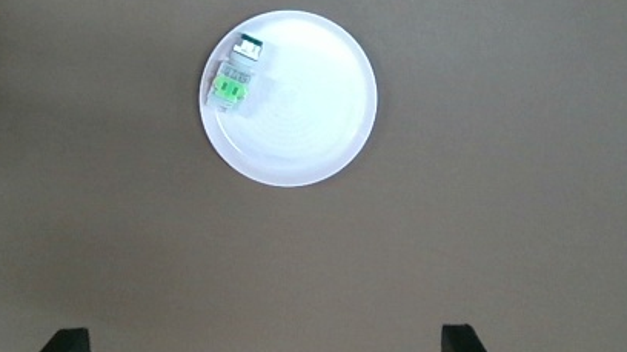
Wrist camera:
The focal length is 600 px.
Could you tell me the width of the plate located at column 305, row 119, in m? 0.184
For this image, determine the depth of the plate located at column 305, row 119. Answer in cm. 63.6
